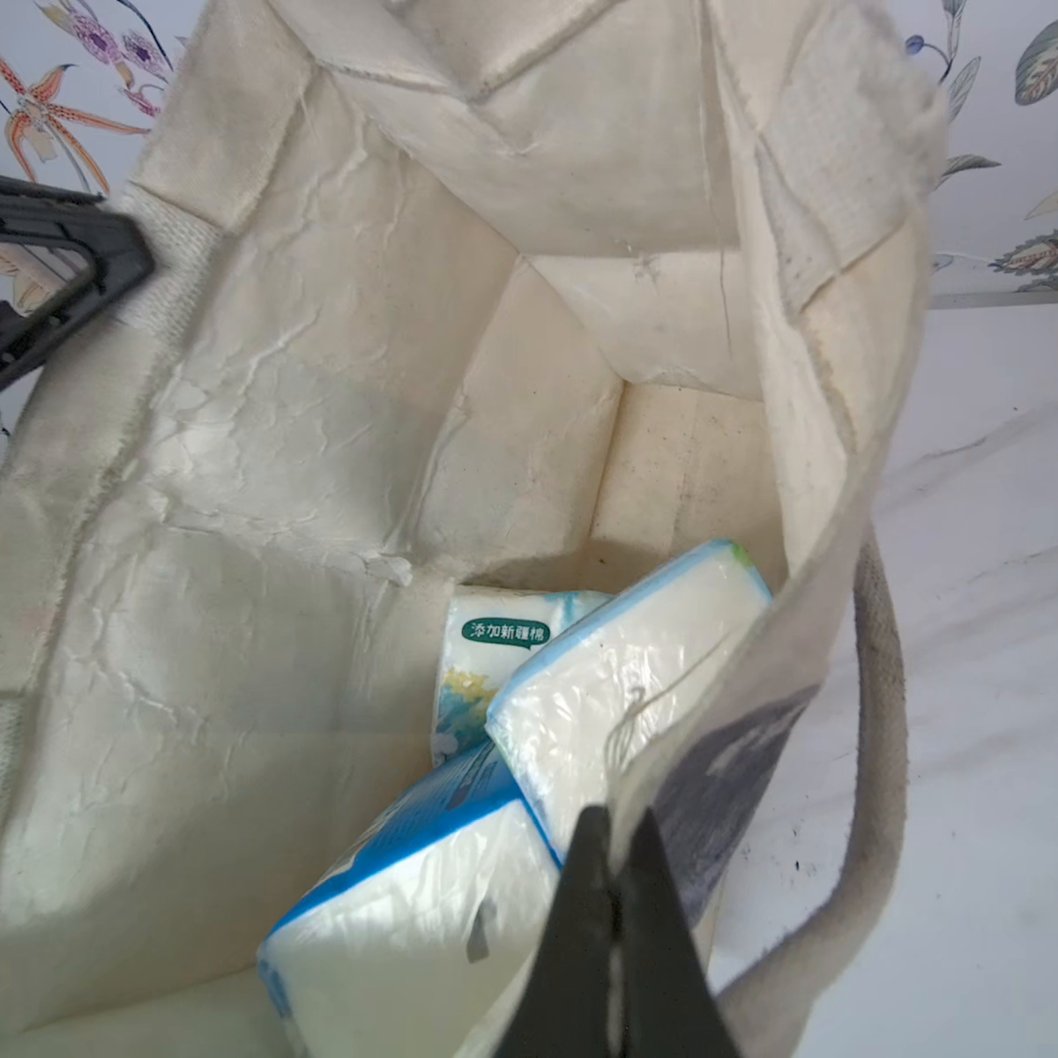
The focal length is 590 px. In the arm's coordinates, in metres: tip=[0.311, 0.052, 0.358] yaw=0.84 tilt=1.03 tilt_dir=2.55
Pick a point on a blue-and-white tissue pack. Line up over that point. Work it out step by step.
Blue-and-white tissue pack: at (398, 949)
Where the gripper would land: (733, 884)
Offset right in the picture ≈ -0.085 m
Offset up in the picture ≈ -0.020 m
Picture right, in the arm's axes = (cos(yaw), sin(yaw)) = (cos(0.84), sin(0.84)) = (0.667, 0.745)
Picture up, in the arm's axes = (-sin(yaw), cos(yaw)) = (-0.745, 0.667)
Move = offset right × picture right + offset up × picture up = -0.085 × (0.667, 0.745) + (-0.020) × (-0.745, 0.667) = (-0.042, -0.077) m
New position = tip + move = (0.311, 0.052) + (-0.042, -0.077) = (0.269, -0.025) m
Distance to move = √((-0.042)² + (-0.077)²) = 0.088 m
Lined up to begin with (within 0.02 m)? 0.088 ≥ 0.02, so no
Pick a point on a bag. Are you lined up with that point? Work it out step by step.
Bag: at (517, 336)
Where the gripper would land: (733, 884)
Offset right in the picture ≈ -0.070 m
Offset up in the picture ≈ 0.213 m
Picture right, in the arm's axes = (cos(yaw), sin(yaw)) = (cos(0.84), sin(0.84)) = (0.667, 0.745)
Picture up, in the arm's axes = (-sin(yaw), cos(yaw)) = (-0.745, 0.667)
Move = offset right × picture right + offset up × picture up = -0.070 × (0.667, 0.745) + 0.213 × (-0.745, 0.667) = (-0.205, 0.090) m
New position = tip + move = (0.311, 0.052) + (-0.205, 0.090) = (0.106, 0.142) m
Distance to move = √((-0.205)² + 0.090²) = 0.224 m
Lined up (within 0.02 m)? 0.224 ≥ 0.02, so no
